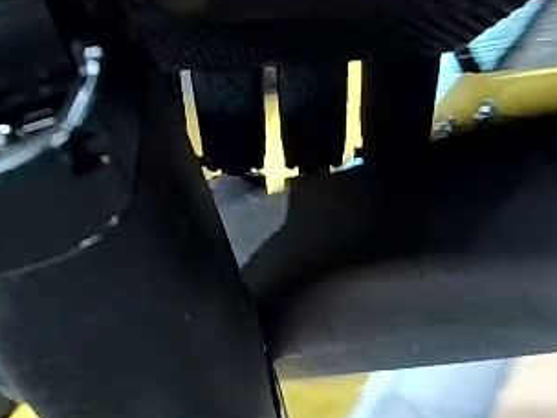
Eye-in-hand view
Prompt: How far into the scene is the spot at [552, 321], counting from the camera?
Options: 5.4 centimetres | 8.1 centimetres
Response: 8.1 centimetres

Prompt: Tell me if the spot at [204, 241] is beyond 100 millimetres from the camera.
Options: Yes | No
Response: No

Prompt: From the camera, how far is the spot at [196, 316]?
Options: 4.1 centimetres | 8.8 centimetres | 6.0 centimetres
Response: 6.0 centimetres

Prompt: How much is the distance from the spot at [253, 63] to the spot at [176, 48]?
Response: 1.0 centimetres

